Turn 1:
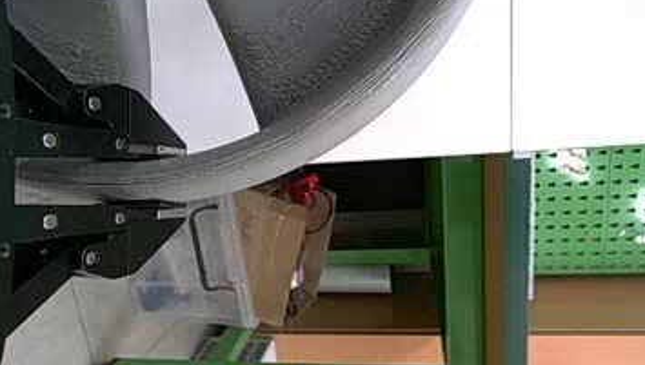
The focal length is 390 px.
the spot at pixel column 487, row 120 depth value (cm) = 43.0
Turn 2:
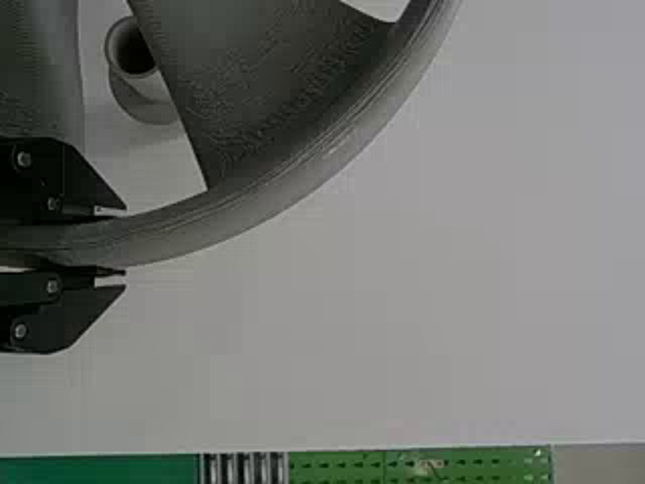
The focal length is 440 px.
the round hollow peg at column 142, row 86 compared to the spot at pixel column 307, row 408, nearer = round hollow peg at column 142, row 86
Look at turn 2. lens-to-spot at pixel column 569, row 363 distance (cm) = 37.7
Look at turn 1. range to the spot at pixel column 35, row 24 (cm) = 15.2
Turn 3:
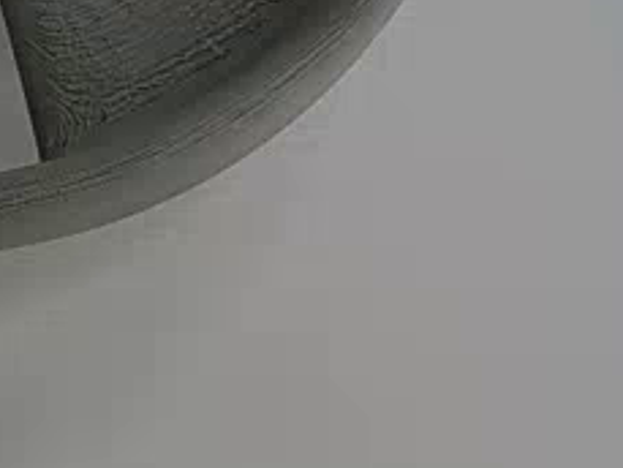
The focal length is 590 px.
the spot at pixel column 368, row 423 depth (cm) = 22.4
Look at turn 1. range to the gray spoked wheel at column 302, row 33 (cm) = 14.8
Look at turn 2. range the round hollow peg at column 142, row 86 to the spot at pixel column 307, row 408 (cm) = 27.6
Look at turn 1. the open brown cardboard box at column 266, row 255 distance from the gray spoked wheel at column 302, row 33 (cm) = 78.5
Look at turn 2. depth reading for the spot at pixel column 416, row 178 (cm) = 37.5
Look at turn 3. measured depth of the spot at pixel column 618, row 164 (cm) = 25.0
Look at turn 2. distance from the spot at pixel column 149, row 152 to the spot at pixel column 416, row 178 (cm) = 22.6
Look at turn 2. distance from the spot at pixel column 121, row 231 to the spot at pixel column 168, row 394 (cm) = 28.5
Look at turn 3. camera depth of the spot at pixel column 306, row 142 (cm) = 23.2
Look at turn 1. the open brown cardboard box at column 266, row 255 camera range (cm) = 89.3
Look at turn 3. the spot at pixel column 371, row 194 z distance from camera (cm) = 23.4
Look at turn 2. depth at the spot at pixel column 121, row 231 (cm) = 11.8
